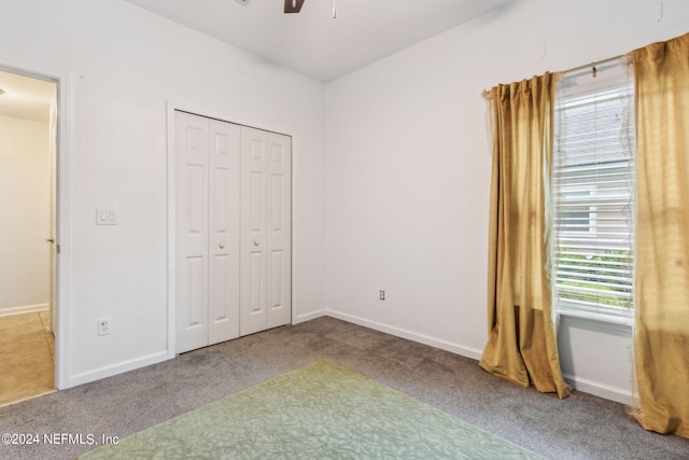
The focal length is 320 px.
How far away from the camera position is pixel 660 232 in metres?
1.83

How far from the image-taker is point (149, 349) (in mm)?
2625

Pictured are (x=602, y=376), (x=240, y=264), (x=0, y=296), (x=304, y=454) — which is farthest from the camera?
(x=0, y=296)

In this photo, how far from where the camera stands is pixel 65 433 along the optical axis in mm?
1746

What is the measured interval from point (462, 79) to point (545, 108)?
82 cm

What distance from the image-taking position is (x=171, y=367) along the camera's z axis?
2.55 metres

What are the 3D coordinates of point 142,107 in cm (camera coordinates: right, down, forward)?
(-161, -98, 258)

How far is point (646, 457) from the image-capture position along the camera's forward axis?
5.18 feet

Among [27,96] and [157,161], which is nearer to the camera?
[157,161]

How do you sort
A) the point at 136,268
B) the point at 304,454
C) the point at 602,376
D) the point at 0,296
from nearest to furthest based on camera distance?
the point at 304,454
the point at 602,376
the point at 136,268
the point at 0,296

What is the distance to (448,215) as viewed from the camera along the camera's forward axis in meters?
2.89

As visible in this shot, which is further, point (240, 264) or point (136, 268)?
point (240, 264)

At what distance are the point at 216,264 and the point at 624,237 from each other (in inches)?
124

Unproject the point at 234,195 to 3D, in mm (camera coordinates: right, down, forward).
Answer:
(-1073, -335, 3158)

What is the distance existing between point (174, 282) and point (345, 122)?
97.1 inches

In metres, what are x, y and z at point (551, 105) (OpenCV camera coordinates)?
(1.41, -0.85, 2.21)

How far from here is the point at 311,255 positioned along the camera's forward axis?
12.8 feet

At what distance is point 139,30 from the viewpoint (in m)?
2.55

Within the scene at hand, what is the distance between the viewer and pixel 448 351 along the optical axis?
2869mm

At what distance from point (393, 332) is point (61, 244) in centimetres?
284

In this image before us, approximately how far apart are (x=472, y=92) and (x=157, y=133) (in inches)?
103

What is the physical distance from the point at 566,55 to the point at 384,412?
264 cm

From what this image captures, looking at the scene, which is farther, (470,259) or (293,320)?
(293,320)
